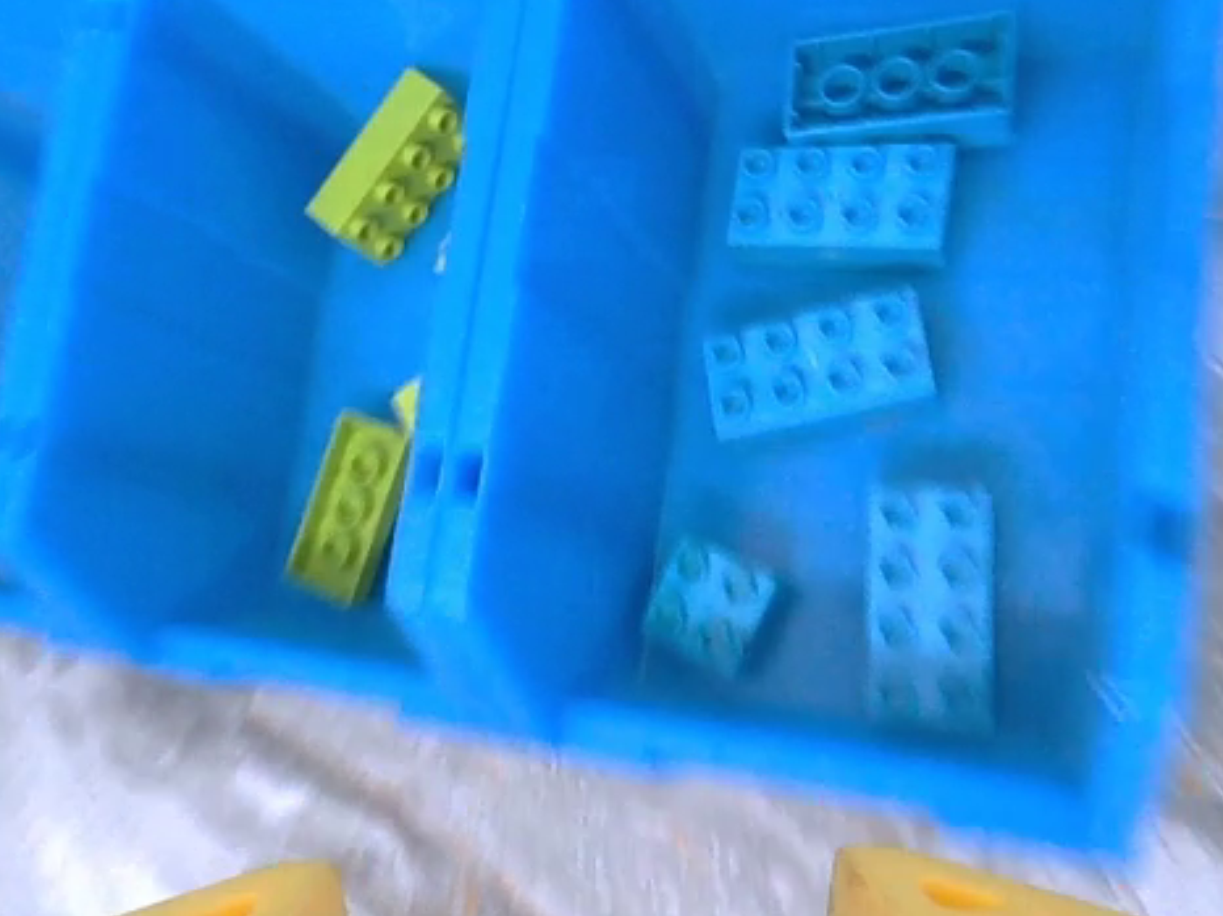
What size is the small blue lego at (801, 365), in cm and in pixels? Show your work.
Physical span ≈ 6.3 cm
Edges: (710, 385), (926, 339)
Span in pixels = √((926 - 710)² + (385 - 339)²) = 221 px
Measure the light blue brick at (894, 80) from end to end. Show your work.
Physical span ≈ 6.4 cm
Edges: (791, 80), (1014, 80)
Span in pixels = 1014 - 791 = 223 px
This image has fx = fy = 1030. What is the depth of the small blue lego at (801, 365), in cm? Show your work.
Distance from the camera = focal length · physical span / span in pixels = 1030 · 6.3 / 221 = 29.4 cm
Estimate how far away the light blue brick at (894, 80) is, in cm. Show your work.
Distance from the camera = focal length · physical span / span in pixels = 1030 · 6.4 / 223 = 29.6 cm
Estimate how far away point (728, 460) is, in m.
0.325
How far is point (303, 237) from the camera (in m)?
0.392
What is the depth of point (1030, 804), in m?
0.228
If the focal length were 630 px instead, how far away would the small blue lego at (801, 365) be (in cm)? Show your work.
Distance from the camera = focal length · physical span / span in pixels = 630 · 6.3 / 221 = 18.0 cm
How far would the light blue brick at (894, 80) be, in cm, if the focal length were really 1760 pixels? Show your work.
Distance from the camera = focal length · physical span / span in pixels = 1760 · 6.4 / 223 = 50.5 cm
